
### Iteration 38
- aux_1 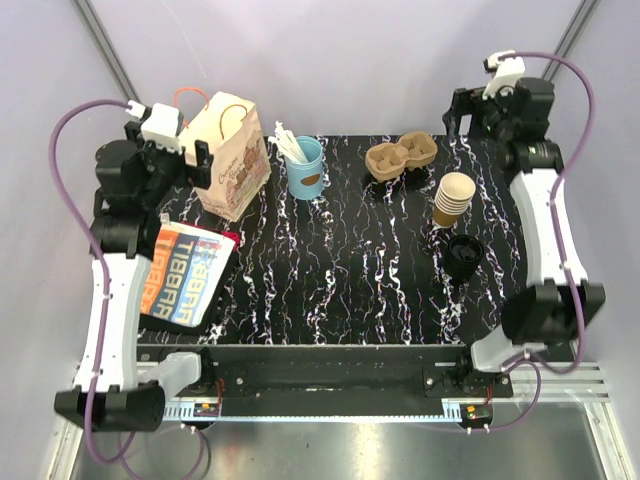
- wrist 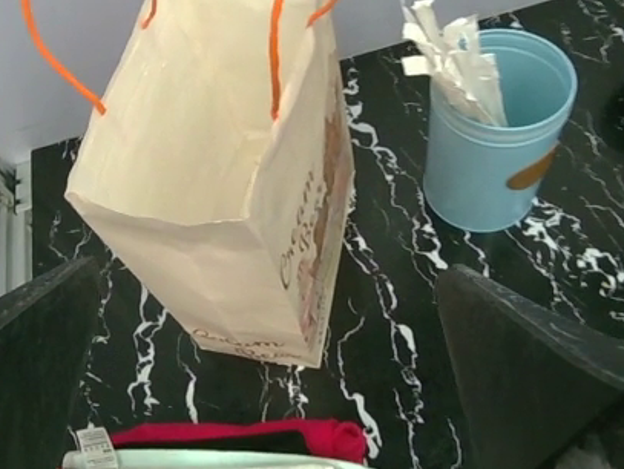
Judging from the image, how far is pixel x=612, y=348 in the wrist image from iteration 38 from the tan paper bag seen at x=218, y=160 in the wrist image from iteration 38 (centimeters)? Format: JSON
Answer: {"value_cm": 48.4}

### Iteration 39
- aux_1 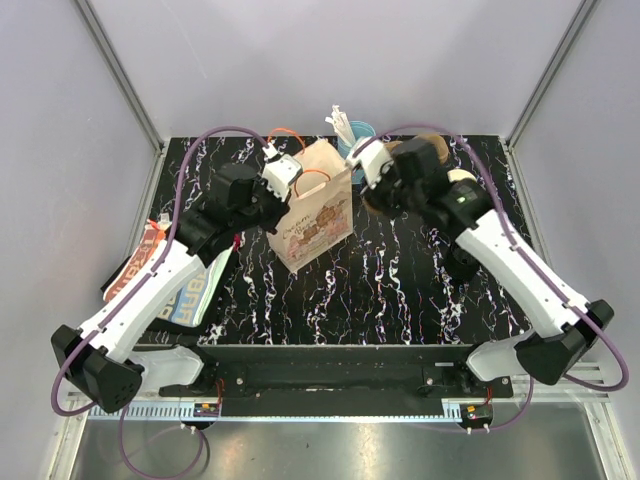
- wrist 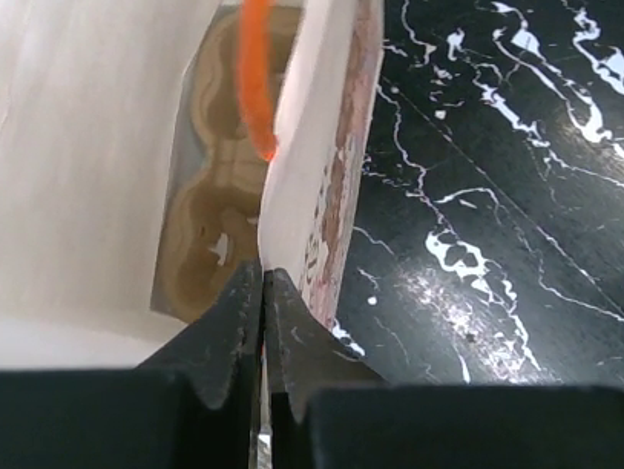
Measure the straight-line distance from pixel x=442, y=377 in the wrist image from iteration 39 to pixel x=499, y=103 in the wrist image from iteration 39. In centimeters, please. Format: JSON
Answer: {"value_cm": 18.9}
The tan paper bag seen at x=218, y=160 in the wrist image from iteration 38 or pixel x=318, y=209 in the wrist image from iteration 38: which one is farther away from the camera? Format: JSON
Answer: {"value": "tan paper bag seen at x=218, y=160 in the wrist image from iteration 38"}

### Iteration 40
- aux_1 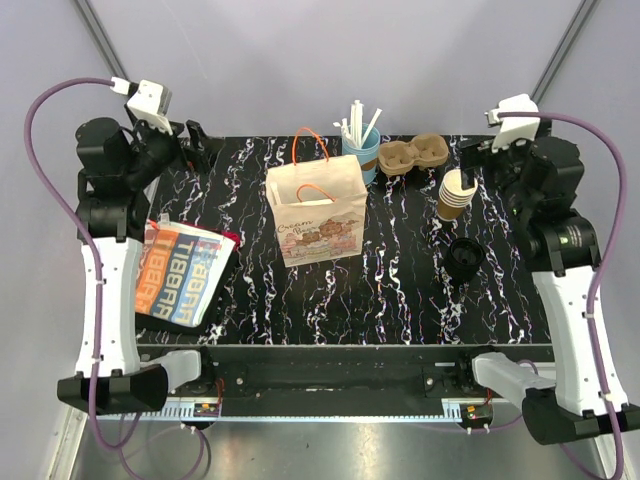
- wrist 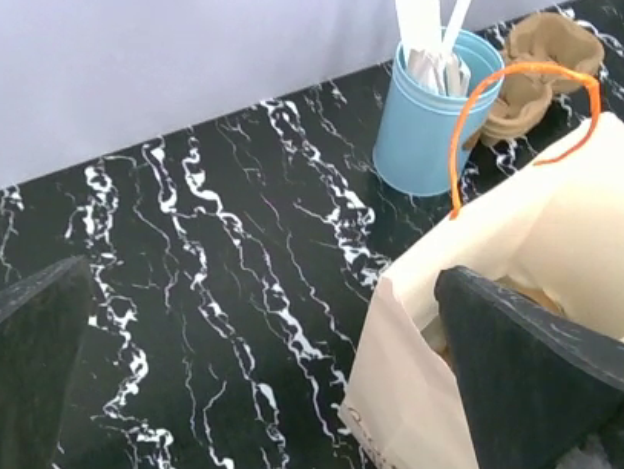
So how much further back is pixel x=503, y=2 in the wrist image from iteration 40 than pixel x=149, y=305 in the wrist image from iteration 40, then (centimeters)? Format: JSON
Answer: {"value_cm": 22.9}
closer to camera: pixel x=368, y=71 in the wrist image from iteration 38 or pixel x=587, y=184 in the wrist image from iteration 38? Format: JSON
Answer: {"value": "pixel x=587, y=184 in the wrist image from iteration 38"}
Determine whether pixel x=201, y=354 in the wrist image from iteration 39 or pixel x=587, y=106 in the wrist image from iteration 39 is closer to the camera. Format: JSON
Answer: {"value": "pixel x=201, y=354 in the wrist image from iteration 39"}
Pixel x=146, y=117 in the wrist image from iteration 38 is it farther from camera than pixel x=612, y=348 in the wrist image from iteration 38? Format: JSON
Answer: {"value": true}
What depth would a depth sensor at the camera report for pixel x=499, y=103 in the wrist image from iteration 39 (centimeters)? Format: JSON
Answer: {"value_cm": 41.6}
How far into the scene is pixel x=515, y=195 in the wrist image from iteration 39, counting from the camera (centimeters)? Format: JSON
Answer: {"value_cm": 40.7}
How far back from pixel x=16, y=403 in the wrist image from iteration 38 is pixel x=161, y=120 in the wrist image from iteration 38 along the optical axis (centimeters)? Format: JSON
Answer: {"value_cm": 32.4}
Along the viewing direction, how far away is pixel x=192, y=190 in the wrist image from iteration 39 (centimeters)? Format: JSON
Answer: {"value_cm": 37.3}
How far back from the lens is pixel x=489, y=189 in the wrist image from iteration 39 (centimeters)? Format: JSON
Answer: {"value_cm": 40.9}
